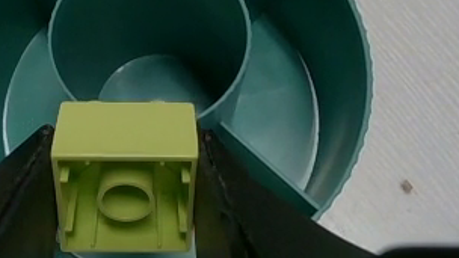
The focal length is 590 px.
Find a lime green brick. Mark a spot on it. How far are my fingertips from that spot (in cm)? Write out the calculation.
Where the fingertips would meet: at (127, 142), depth ≈ 14.9 cm
Lime green brick: at (124, 157), depth ≈ 12.9 cm
Ahead = object depth - fingertip depth = 12.9 - 14.9 = -2.0 cm
Right of the fingertips ≈ 0.0 cm
Down from the fingertips ≈ 0.1 cm
Total distance = √(ahead² + right² + down²) = √((-2.0)² + 0.0² + 0.1²) = 2.0 cm
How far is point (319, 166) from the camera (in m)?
0.236
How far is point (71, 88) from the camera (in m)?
0.197
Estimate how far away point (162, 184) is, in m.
0.140
